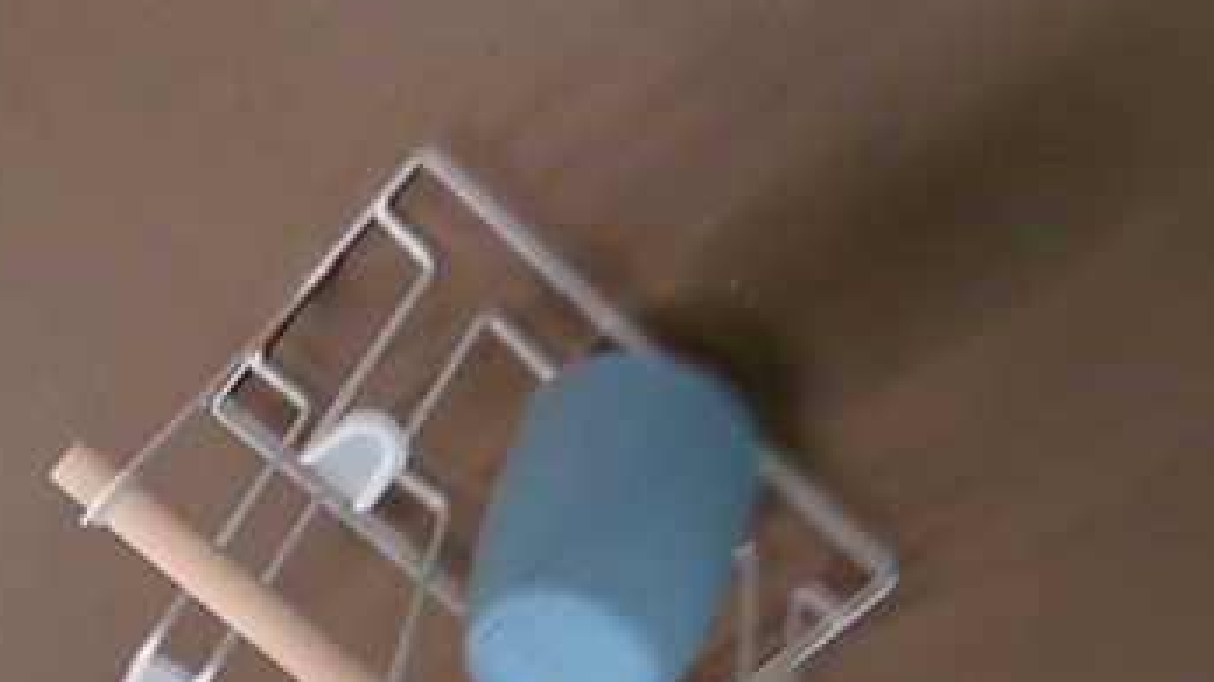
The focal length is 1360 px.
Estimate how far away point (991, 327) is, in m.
0.44
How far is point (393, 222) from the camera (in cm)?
46.2
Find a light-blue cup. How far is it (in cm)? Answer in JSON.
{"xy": [620, 512], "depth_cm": 36.6}
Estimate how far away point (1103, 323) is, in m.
0.44
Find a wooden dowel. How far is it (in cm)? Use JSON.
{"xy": [82, 470], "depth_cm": 32.9}
